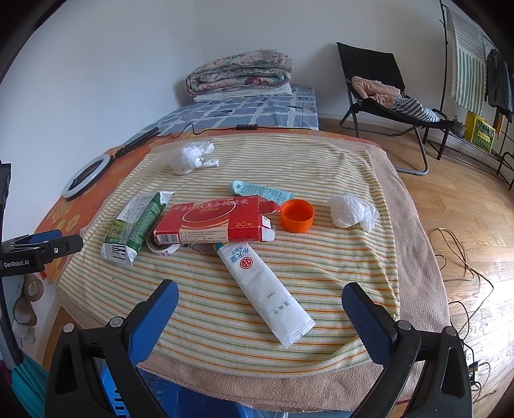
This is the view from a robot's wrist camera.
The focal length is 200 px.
To grasp the long white wrapper, what opening width is needed? Report lengths in meters. 0.037
Work out which of the orange cup and the long white wrapper is closer to the camera. long white wrapper
Please tell me the depth of the striped towel at (x=215, y=330) as seen from the camera. Report lengths in meters. 0.182
How far are the orange cup at (x=297, y=212) and the striped towel at (x=215, y=330) from each other? Report lengths in meters. 0.187
